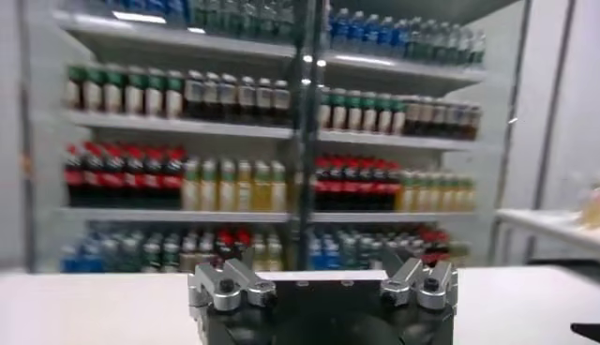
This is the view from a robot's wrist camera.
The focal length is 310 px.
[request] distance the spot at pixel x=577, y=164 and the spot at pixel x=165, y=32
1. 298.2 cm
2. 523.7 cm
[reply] 1
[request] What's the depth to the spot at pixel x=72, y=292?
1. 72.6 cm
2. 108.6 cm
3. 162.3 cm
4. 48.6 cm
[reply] 4
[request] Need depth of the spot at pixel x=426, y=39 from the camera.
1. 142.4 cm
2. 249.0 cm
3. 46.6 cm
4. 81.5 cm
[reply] 1
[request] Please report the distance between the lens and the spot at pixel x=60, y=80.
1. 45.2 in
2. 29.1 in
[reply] 1
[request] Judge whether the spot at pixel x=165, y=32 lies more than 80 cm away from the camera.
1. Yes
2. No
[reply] 1
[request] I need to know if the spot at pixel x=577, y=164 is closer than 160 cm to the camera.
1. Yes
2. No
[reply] 2
